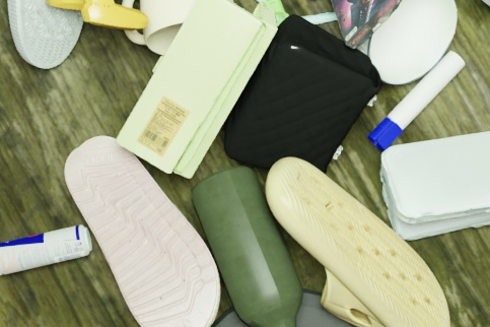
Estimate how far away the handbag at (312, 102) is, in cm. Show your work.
Endpoints: (339, 37), (266, 170)
Actual size ≈ 15.6 cm
Size in pixels = sqrt((339 - 266)^2 + (170 - 37)^2) = 152 px
Focal length ≈ 930 px
Depth = focal length * actual size / size in pixels = 930 * 15.6 / 152 = 95.4 cm
